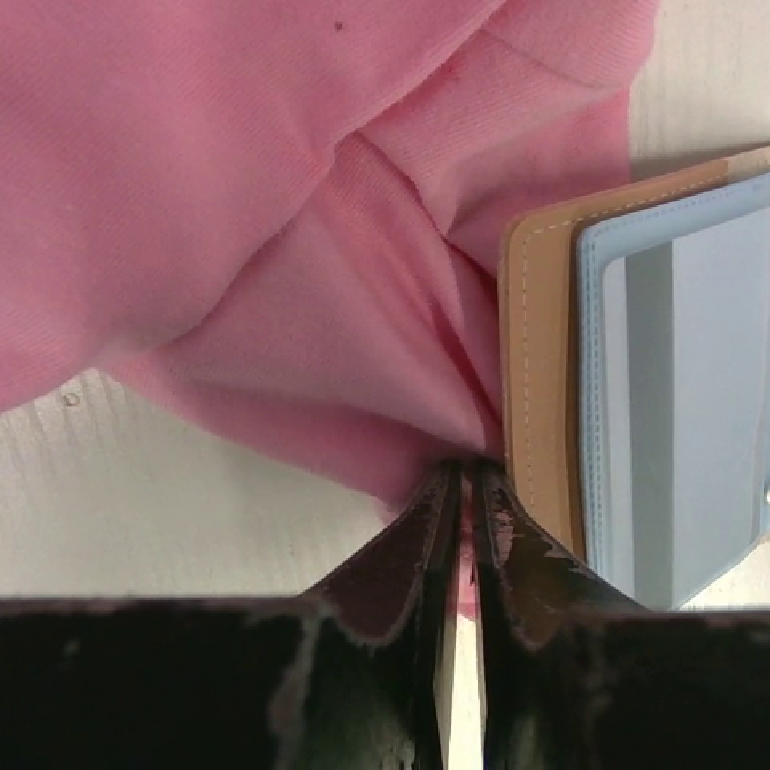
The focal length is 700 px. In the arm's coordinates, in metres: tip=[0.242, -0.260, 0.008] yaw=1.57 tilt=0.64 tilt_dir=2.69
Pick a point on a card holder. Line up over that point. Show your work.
Card holder: pixel (534, 368)
Going straight down, the gripper lands at: (461, 468)
Error right in the image ≈ 0.008 m
Error up in the image ≈ 0.028 m
Image right, in the arm's axes = (cos(yaw), sin(yaw)) = (cos(1.57), sin(1.57)) = (0.001, 1.000)
Image up, in the arm's axes = (-sin(yaw), cos(yaw)) = (-1.000, 0.001)
Move = error right × image right + error up × image up = 0.008 × (0.001, 1.000) + 0.028 × (-1.000, 0.001) = (-0.028, 0.008) m
Target = tip + move = (0.242, -0.260) + (-0.028, 0.008) = (0.214, -0.252) m
Distance to move = √((-0.028)² + 0.008²) = 0.029 m
Lined up before moving (within 0.02 m)? 0.029 ≥ 0.02, so no
